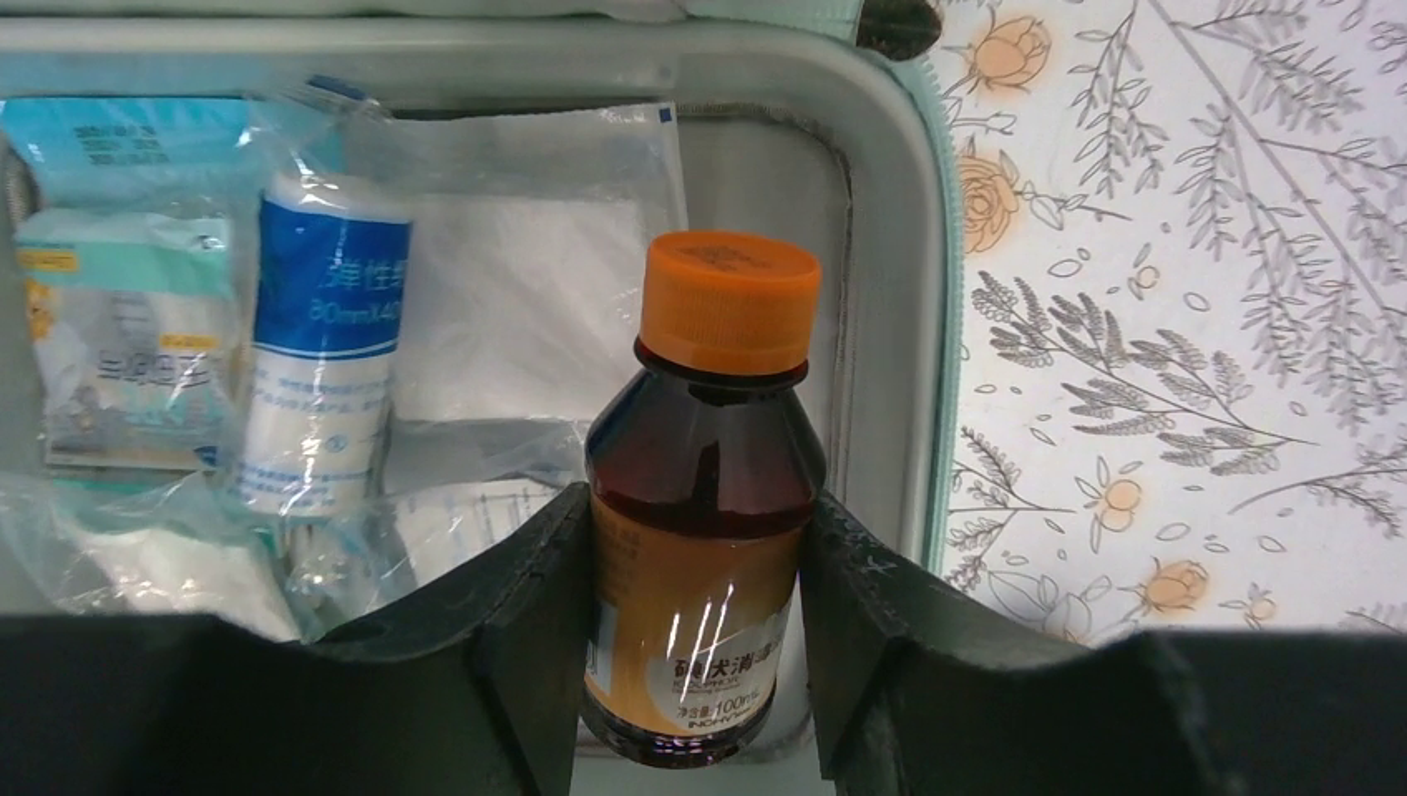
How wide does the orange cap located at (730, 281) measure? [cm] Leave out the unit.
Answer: 2.7
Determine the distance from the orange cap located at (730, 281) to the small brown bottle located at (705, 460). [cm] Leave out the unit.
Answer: 2.8
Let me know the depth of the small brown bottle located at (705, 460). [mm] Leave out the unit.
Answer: 111
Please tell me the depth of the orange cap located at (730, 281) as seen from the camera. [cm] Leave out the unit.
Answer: 10.4
